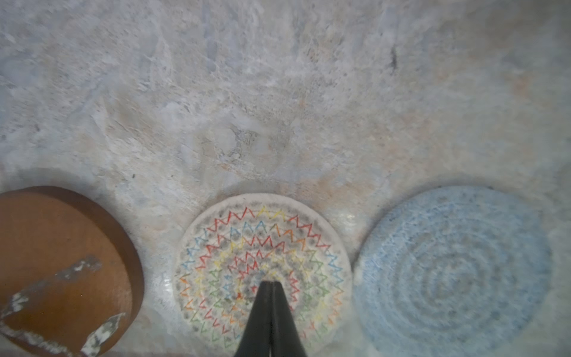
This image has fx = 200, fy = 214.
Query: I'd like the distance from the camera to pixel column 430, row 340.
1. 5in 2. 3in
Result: 1
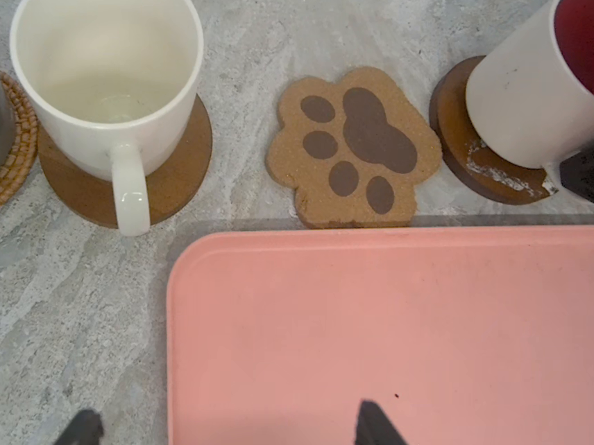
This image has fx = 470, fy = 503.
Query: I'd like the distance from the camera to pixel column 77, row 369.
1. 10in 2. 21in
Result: 1
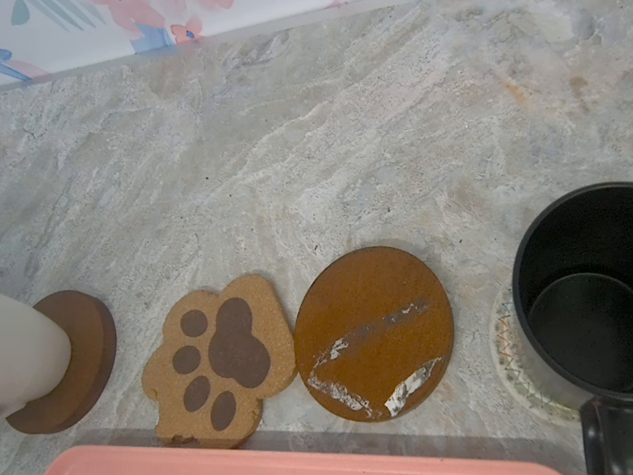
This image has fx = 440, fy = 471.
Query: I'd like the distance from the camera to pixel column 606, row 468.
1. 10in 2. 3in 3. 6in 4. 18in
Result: 3
